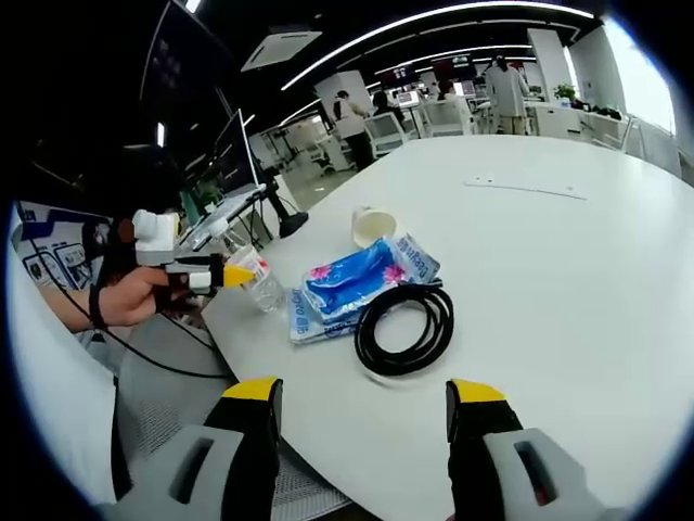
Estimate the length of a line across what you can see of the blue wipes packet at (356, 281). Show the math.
Physical size ≈ 16.6 cm
Edges: (310, 304), (422, 250)
Size in the image = sqrt((422 - 310)^2 + (304 - 250)^2) = 124 px
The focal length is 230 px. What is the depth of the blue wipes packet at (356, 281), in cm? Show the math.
Distance = focal length * physical size / size in the image = 230 * 16.6 / 124 = 30.8 cm
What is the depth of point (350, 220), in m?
0.519
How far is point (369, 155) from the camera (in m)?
3.066
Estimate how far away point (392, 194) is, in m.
0.554
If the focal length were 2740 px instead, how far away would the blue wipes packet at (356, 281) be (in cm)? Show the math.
Distance = focal length * physical size / size in the image = 2740 * 16.6 / 124 = 366.8 cm
